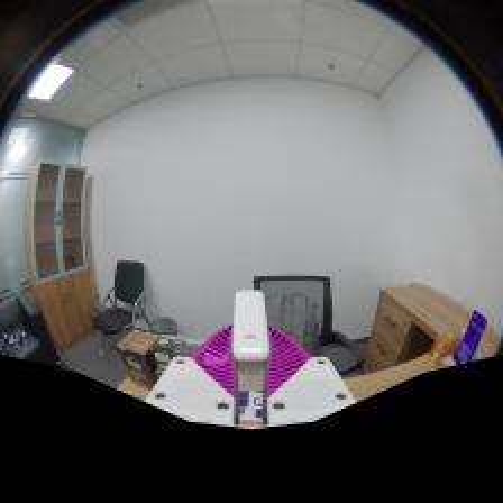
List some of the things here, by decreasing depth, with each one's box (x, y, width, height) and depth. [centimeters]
- black chair: [94, 260, 56, 106], 167.1 cm
- wooden cabinet: [364, 292, 47, 81], 87.5 cm
- black mesh office chair: [254, 276, 110, 99], 85.3 cm
- brown cardboard box: [117, 330, 42, 58], 33.9 cm

